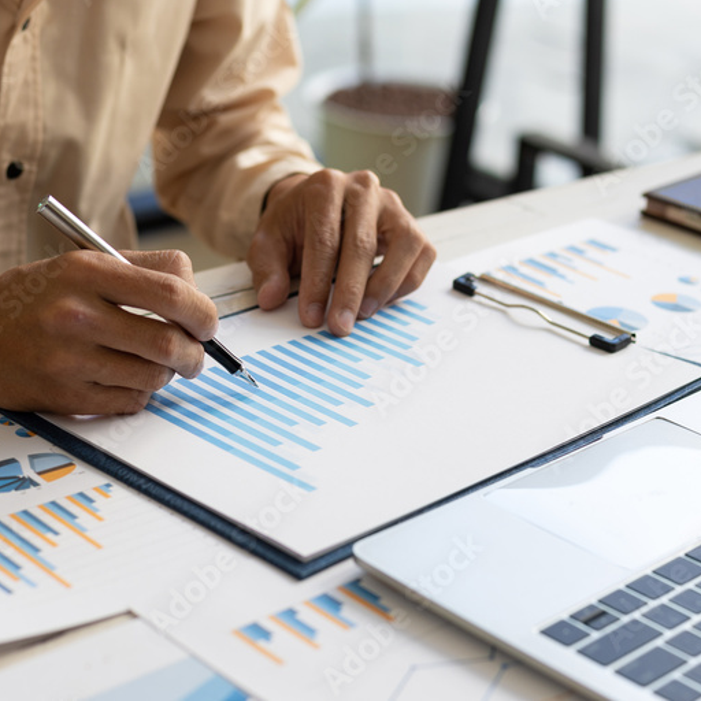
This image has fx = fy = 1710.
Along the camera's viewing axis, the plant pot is 170.5 cm out.
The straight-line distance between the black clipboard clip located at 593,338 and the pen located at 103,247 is 22.0 cm.
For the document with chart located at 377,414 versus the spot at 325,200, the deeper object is the spot at 325,200.
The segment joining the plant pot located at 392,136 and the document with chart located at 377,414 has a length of 103.7 cm.
